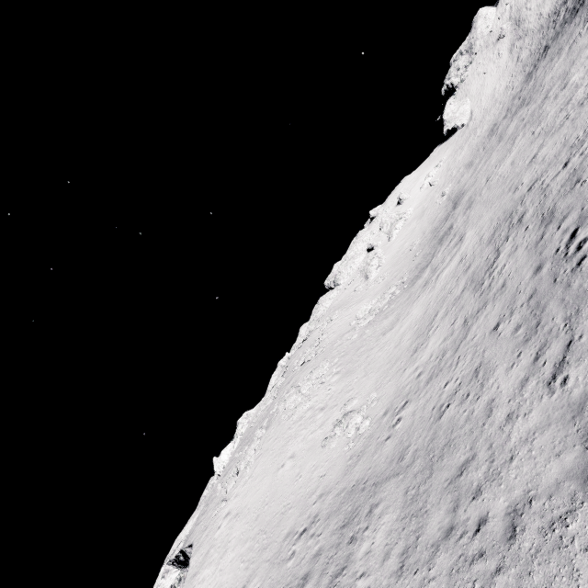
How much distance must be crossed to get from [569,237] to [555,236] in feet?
3.80

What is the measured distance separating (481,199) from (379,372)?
2219 cm

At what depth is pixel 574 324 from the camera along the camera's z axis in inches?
367

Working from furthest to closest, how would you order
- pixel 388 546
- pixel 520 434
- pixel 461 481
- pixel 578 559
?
pixel 388 546, pixel 461 481, pixel 520 434, pixel 578 559

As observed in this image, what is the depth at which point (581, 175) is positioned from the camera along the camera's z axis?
49.2 feet

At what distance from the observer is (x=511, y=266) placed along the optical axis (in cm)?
1582

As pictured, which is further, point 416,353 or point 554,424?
point 416,353

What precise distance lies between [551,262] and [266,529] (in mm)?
22539

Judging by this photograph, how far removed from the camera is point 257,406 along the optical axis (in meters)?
50.7

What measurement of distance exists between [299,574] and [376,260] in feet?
177

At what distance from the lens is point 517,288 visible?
1393 centimetres

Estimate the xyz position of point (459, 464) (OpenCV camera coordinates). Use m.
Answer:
(5.63, 5.78, 9.98)

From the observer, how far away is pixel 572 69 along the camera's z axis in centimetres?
3091

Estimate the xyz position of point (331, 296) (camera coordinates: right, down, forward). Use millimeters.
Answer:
(9318, 575, 73625)

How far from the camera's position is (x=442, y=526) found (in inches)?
351

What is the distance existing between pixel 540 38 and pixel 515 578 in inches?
3439

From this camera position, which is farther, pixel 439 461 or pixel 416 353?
pixel 416 353

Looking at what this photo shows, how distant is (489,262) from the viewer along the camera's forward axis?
62.1 feet

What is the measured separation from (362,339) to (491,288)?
16925 mm

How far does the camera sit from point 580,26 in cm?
3572

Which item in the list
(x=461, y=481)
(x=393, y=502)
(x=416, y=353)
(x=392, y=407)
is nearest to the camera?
(x=461, y=481)

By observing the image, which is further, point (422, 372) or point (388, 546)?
point (422, 372)

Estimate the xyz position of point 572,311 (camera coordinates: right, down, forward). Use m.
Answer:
(9.23, 0.59, 9.73)
